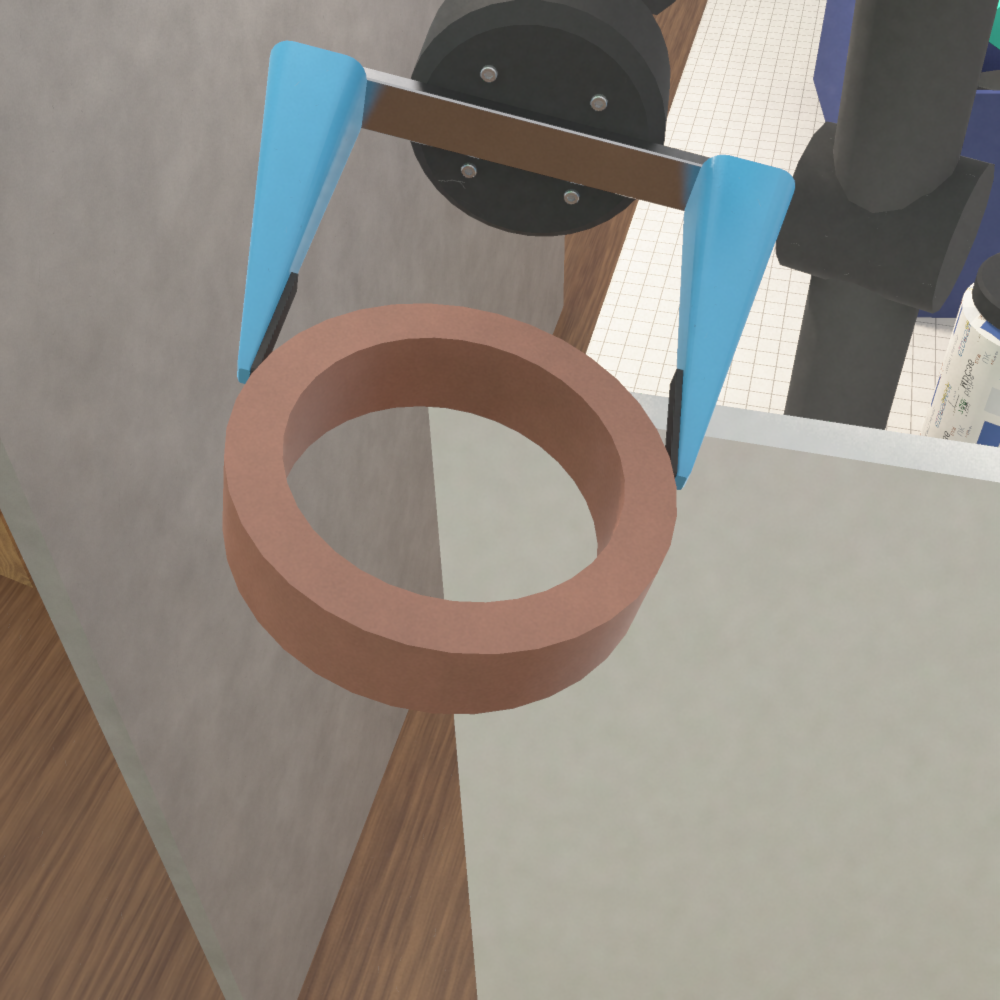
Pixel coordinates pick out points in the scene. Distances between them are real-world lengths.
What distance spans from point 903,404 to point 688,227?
1.563ft

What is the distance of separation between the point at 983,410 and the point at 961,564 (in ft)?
0.72

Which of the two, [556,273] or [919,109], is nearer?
[919,109]

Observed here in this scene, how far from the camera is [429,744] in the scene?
1439mm

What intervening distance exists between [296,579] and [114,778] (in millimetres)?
1300

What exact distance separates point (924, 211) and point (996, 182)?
28.0 centimetres

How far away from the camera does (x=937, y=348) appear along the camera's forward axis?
820mm

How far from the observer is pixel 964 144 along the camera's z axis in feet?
2.46

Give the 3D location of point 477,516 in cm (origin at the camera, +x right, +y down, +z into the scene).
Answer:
(-1.0, 0.7, 52.6)

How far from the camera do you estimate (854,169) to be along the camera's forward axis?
0.53m

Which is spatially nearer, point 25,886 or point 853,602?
point 853,602

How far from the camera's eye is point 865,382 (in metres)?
0.61

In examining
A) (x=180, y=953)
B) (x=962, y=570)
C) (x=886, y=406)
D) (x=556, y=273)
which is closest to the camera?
(x=962, y=570)

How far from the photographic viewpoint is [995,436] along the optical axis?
2.178ft

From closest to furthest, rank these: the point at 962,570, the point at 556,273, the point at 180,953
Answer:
the point at 962,570 → the point at 180,953 → the point at 556,273

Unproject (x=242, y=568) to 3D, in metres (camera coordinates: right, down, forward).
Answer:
(-0.054, 0.014, 0.245)

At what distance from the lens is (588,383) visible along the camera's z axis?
0.920 feet

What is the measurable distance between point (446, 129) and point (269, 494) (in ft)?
0.55

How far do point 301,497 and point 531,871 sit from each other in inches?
15.31

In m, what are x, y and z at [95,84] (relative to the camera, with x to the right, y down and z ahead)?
(-0.209, -0.215, 0.604)

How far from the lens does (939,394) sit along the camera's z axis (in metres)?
0.69

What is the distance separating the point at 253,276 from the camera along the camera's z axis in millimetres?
290
